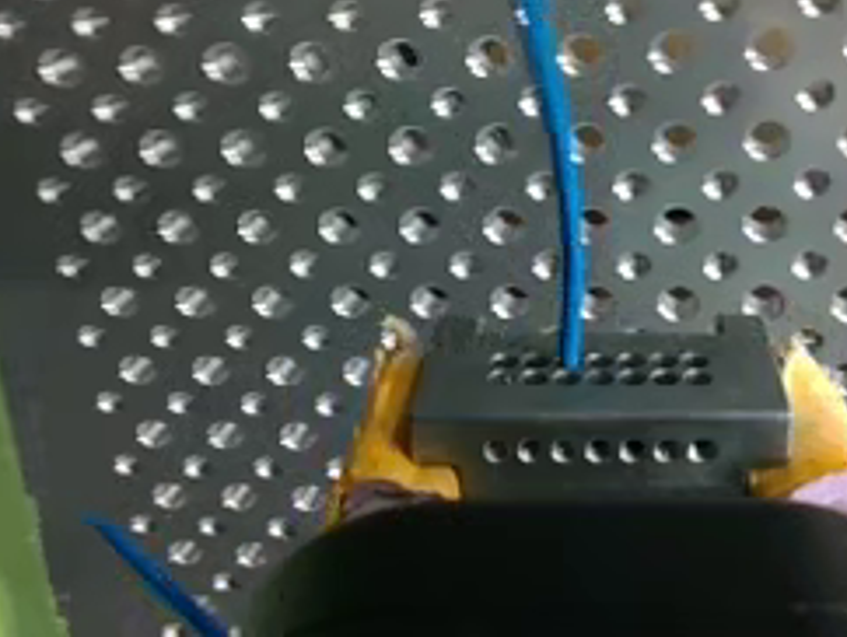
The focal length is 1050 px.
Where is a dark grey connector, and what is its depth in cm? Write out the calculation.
Pixel: (607, 425)
Opposite edges: (411, 407), (789, 407)
Span in pixels = 789 - 411 = 378 px
Real span ≈ 4.1 cm
Distance from the camera = focal length · real span / span in pixels = 1050 · 4.1 / 378 = 11.4 cm
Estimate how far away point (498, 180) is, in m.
0.241
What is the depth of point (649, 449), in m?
0.114
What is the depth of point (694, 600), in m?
0.075
